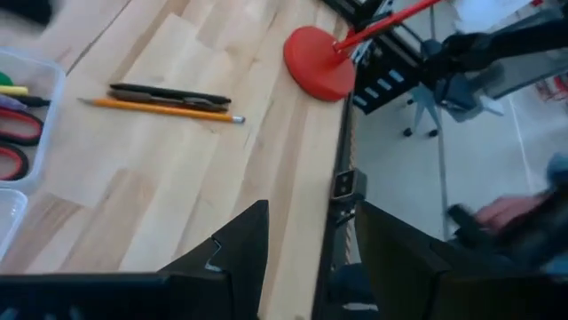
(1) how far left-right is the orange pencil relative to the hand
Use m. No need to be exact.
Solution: 0.21 left
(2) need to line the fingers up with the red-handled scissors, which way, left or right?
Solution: left
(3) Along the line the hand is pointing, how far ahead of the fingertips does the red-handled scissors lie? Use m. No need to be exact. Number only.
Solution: 0.15
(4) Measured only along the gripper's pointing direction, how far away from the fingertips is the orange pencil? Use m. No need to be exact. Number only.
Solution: 0.22
